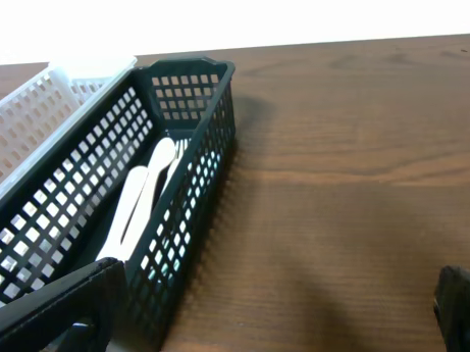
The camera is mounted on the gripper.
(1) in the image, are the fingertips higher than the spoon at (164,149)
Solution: No.
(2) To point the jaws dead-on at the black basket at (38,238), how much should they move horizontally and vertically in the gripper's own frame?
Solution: Left: 187 millimeters and down: 84 millimeters.
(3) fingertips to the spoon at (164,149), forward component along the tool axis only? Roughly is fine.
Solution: 279 millimeters.
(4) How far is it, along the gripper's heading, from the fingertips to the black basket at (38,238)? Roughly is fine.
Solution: 135 millimeters.
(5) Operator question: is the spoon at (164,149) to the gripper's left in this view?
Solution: Yes.
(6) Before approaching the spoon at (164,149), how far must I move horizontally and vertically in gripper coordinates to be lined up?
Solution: Left: 132 millimeters and down: 67 millimeters.
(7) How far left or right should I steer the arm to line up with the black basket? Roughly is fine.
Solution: Left: 187 millimeters.
